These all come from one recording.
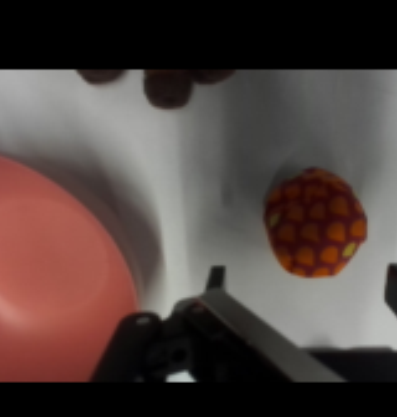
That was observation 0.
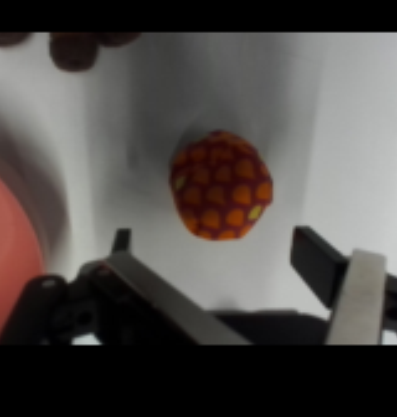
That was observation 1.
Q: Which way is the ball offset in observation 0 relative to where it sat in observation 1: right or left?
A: right
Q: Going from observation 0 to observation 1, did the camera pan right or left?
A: right
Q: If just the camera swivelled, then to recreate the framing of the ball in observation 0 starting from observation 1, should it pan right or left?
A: left
